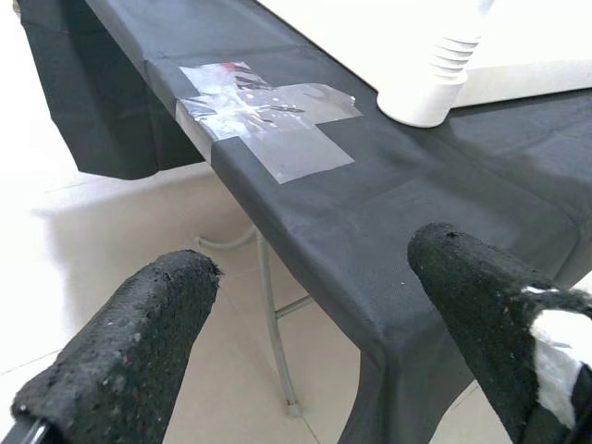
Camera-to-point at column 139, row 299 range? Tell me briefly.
About 2.8 inches from the camera.

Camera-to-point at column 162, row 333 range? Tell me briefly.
About 2.7 inches from the camera.

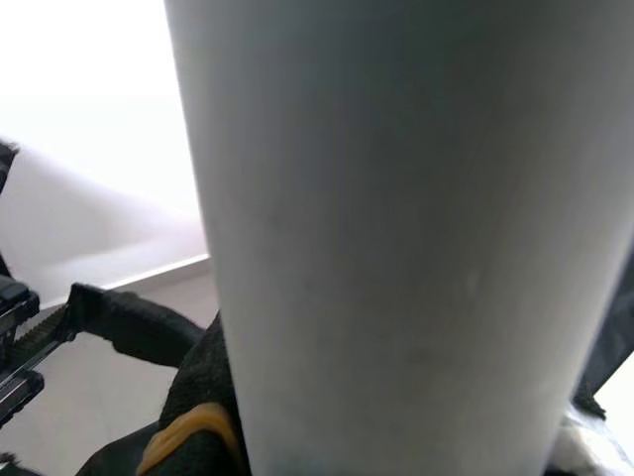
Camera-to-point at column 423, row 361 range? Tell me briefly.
About 2.0 inches from the camera.

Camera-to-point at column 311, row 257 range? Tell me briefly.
About 2.0 inches from the camera.

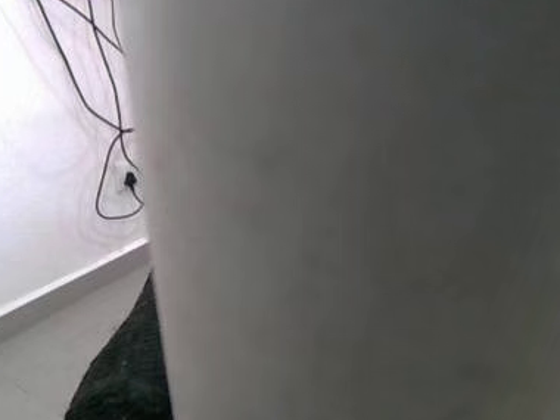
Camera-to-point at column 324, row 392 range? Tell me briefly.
About 2.1 inches from the camera.

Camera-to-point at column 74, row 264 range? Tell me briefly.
About 58.2 inches from the camera.

